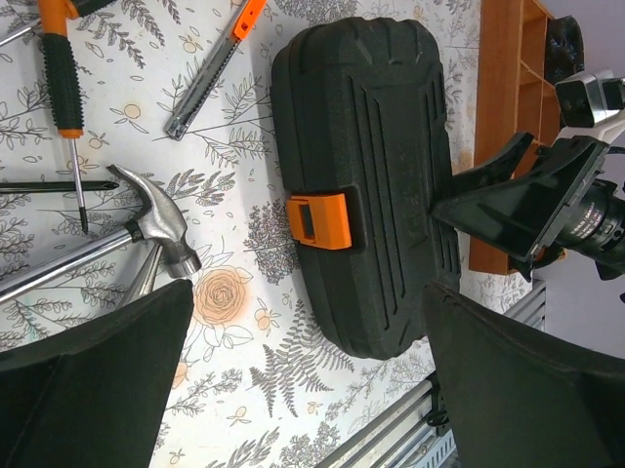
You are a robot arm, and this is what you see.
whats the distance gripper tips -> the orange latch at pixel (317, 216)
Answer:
About 11.1 centimeters.
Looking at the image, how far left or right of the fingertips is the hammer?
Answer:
Left: 8.2 centimeters.
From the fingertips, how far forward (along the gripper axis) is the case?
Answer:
About 14.6 centimeters.
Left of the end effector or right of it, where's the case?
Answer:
Right.
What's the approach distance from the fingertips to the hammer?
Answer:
About 6.0 centimeters.
